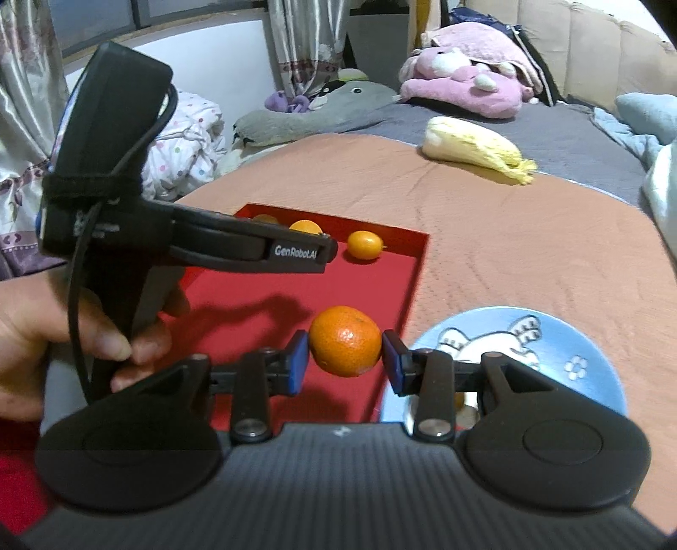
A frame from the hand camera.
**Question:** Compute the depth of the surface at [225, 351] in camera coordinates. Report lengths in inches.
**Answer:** 10.2 inches.

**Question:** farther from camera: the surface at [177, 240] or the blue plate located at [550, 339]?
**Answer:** The blue plate located at [550, 339].

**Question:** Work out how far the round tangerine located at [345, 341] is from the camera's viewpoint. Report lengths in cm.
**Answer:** 12.7 centimetres.

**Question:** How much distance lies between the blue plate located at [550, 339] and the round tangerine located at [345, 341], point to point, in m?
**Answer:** 0.214 metres.

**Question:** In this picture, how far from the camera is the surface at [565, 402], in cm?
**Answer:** 5.4 centimetres.

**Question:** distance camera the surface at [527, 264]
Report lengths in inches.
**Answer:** 12.6 inches.

